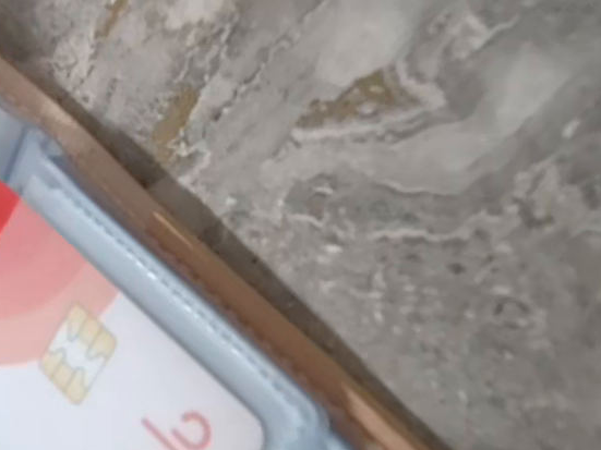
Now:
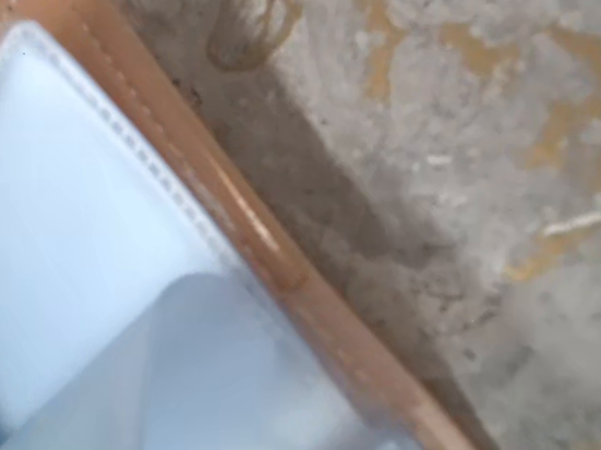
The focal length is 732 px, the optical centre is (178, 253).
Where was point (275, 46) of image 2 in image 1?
out of view
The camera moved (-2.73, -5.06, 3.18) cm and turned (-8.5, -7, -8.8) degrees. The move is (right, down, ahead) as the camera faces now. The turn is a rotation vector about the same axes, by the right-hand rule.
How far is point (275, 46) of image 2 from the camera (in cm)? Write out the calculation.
In image 1: out of view, so can't triangulate
Depth ≈ 9.3 cm
